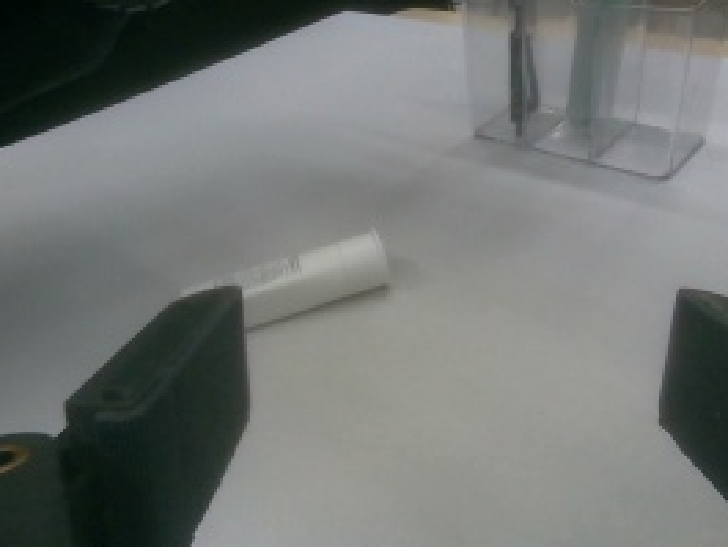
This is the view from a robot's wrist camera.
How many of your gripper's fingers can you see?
I can see two gripper fingers.

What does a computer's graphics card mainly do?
It processes and renders the images that are shown on the screen.

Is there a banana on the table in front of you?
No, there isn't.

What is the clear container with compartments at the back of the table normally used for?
Holding and sorting small items.

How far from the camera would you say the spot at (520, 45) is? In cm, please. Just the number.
31.8

